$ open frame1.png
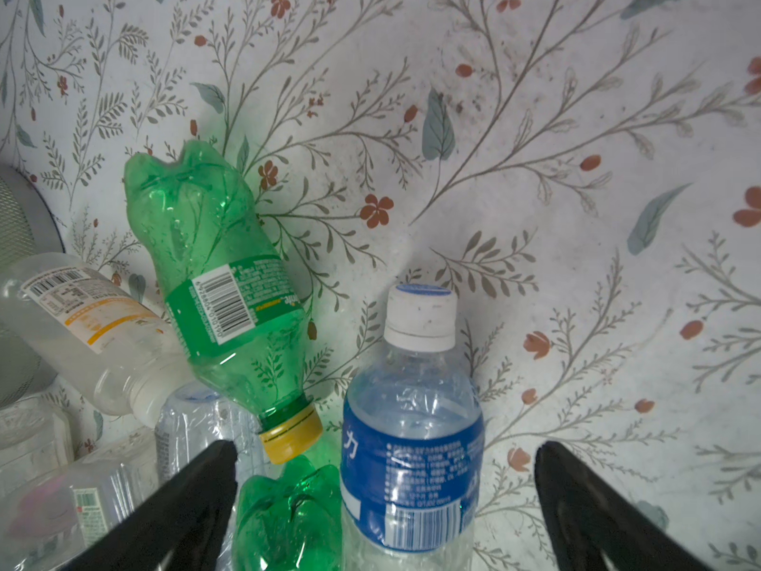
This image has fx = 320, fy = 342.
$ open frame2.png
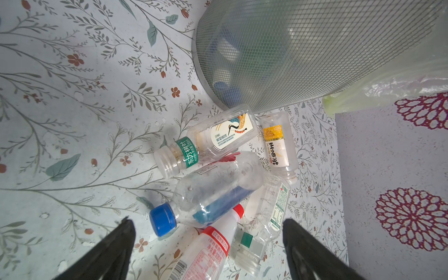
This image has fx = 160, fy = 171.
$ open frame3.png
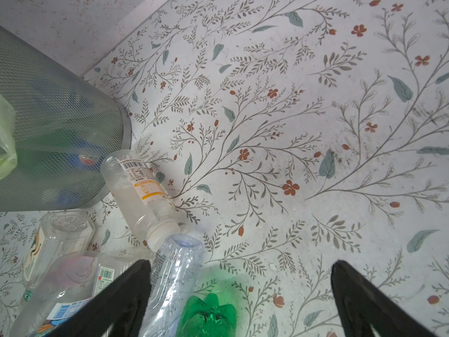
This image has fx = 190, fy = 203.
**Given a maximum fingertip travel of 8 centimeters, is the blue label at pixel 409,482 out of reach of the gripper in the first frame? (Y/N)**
N

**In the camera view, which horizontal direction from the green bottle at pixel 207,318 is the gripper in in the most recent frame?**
Right

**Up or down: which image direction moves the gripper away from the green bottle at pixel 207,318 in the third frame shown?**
Up

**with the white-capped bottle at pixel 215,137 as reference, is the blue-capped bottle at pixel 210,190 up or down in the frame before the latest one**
Down

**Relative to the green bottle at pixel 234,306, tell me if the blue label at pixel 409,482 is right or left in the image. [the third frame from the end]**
Right

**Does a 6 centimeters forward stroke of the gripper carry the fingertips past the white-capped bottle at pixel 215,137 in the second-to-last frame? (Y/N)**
N

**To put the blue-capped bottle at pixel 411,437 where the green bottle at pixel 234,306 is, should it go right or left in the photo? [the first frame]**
Left

